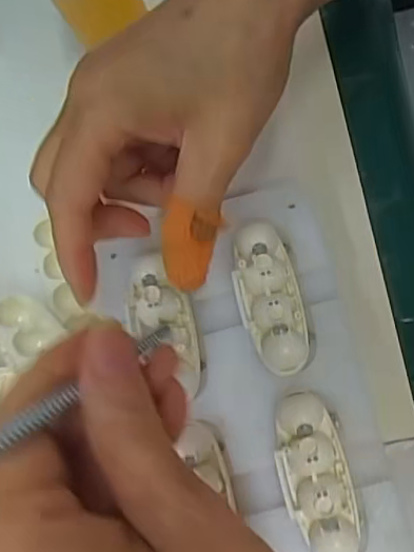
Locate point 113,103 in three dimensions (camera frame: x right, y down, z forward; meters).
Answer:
(-0.030, -0.056, 0.202)

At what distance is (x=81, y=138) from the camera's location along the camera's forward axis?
0.675ft

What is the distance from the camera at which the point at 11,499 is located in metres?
0.130

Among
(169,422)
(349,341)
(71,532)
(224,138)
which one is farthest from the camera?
(349,341)

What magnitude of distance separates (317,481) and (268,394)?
1.58 inches

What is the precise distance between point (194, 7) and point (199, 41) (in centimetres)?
1.1

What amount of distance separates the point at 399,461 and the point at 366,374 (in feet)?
0.127

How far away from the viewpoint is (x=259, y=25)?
0.201 meters

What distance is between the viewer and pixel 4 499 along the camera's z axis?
0.130m

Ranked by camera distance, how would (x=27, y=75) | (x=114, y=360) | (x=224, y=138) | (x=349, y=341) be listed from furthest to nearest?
1. (x=27, y=75)
2. (x=349, y=341)
3. (x=224, y=138)
4. (x=114, y=360)

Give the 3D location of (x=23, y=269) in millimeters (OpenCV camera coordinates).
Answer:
(-97, -3, 334)

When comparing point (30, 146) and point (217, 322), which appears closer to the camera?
point (217, 322)

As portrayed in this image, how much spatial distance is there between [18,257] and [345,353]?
0.188 m

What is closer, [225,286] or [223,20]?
[223,20]

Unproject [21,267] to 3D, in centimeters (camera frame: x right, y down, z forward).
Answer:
(-9.8, -0.4, 33.4)

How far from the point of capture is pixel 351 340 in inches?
9.54

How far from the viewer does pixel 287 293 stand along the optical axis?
9.65 inches

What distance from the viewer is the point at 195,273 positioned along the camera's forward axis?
230 mm

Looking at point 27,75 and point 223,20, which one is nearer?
point 223,20

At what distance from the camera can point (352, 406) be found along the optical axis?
0.765 feet

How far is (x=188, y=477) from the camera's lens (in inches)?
5.74

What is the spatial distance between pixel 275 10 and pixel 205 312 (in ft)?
0.395

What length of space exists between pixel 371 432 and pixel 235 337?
6.7 centimetres
